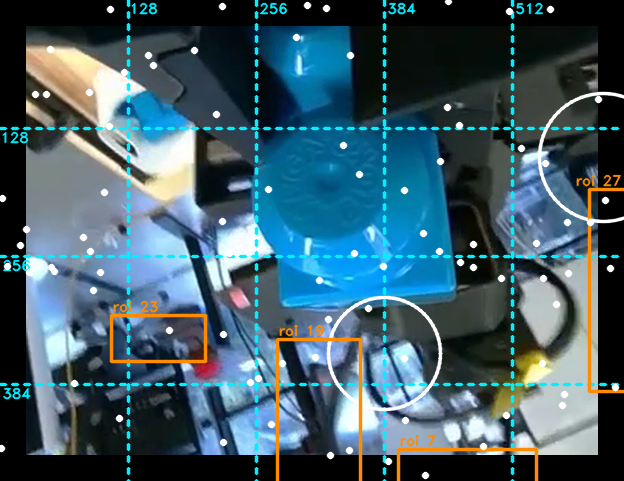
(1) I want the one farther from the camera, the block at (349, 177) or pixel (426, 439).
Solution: Pixel (426, 439) is the more distant one.
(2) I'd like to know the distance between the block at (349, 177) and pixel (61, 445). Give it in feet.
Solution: Around 8.5 feet, point to point.
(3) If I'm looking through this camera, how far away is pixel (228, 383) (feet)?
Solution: 12.3 feet, roughly.
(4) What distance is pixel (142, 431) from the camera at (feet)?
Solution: Its depth is about 7.3 feet.
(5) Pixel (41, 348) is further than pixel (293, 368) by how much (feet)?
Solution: Close to 3.1 feet.
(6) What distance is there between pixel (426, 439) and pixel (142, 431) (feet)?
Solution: Around 5.6 feet, point to point.
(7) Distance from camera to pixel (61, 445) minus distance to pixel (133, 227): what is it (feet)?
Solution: -1.1 feet, approximately.
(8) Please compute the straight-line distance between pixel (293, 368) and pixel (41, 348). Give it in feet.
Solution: Roughly 5.1 feet in a straight line.
